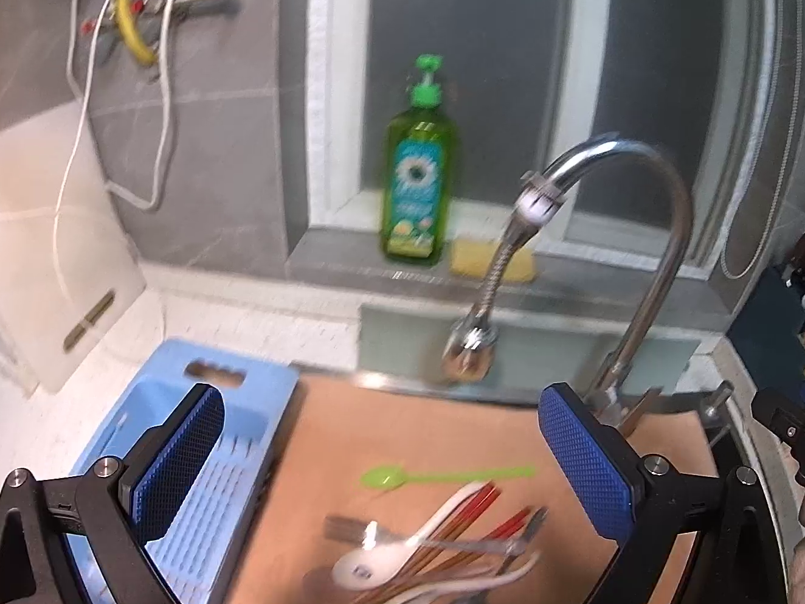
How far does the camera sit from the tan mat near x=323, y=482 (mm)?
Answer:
319 millimetres
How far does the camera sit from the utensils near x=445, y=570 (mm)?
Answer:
243 millimetres
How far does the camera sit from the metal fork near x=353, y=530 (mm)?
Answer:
276 millimetres
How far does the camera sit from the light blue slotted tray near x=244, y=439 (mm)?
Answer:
357 millimetres
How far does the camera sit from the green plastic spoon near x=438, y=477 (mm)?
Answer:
323 millimetres
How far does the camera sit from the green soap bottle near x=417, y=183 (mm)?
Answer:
458 millimetres
